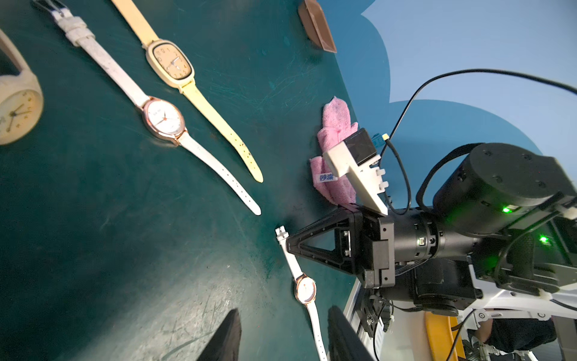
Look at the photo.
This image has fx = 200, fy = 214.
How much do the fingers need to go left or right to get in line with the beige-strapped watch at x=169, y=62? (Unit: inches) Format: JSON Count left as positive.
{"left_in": 4.0}
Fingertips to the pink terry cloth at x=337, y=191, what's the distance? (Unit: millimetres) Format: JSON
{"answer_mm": 248}
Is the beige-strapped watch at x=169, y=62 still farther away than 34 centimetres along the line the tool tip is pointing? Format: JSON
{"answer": false}
